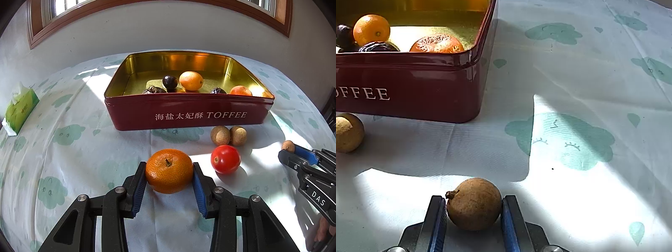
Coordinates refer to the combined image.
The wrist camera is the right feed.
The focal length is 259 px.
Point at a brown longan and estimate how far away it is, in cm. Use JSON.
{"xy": [474, 203], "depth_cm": 10.8}
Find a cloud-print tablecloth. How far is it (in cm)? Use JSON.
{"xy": [642, 126], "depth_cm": 16.3}
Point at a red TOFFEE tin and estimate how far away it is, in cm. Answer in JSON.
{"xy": [372, 92], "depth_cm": 15.7}
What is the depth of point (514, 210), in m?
0.10
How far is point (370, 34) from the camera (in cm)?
20.9
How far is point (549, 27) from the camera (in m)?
0.26
